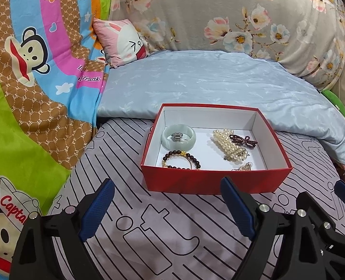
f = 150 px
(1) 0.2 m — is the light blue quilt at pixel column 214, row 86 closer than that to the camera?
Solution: No
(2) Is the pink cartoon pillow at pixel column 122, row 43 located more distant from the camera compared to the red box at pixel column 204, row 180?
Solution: Yes
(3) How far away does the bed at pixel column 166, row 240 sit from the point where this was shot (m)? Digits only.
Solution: 0.169
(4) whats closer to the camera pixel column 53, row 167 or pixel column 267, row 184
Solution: pixel column 267, row 184
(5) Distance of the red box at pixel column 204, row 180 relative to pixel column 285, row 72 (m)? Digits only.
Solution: 1.105
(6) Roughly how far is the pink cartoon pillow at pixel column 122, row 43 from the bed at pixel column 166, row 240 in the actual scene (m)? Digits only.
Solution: 0.911
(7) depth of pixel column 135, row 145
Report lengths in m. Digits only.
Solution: 0.310
